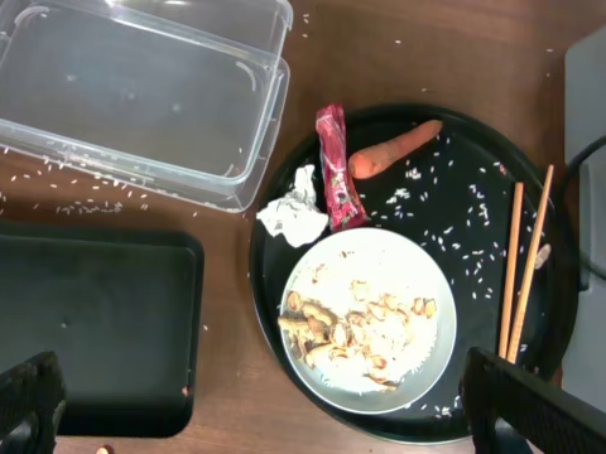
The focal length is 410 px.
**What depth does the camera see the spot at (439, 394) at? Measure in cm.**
Somewhere near 44.7 cm.

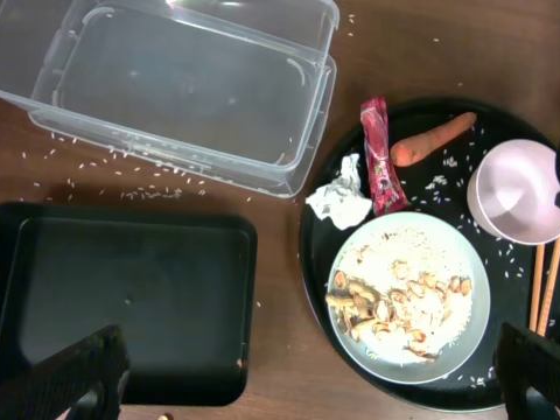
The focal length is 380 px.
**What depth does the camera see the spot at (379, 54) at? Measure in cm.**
Somewhere near 47.8 cm.

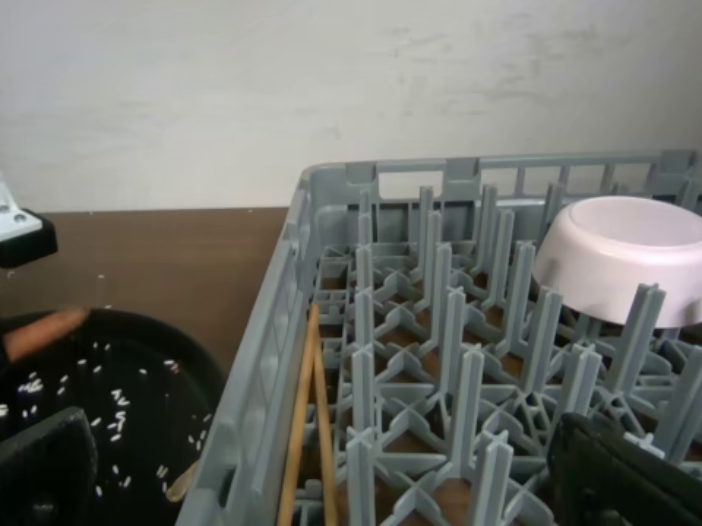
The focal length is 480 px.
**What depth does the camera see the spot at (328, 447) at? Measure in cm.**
Somewhere near 27.5 cm.

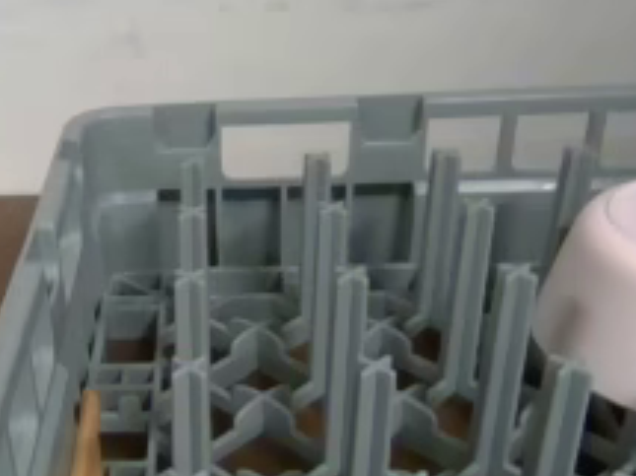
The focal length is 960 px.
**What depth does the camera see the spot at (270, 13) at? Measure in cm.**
Somewhere near 59.0 cm.

